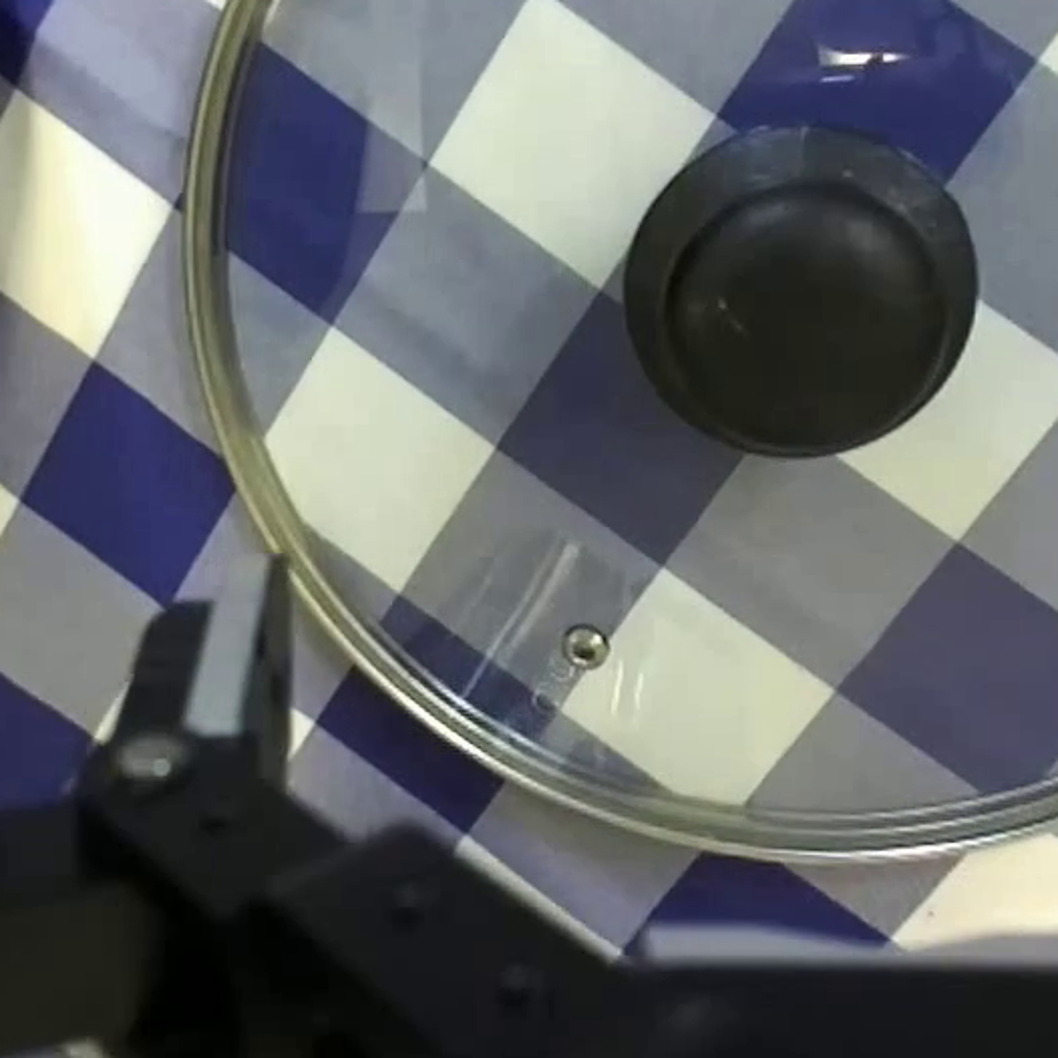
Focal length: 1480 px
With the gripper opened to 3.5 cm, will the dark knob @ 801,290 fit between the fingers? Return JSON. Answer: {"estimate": false}
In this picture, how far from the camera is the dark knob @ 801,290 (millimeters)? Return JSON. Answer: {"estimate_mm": 244}
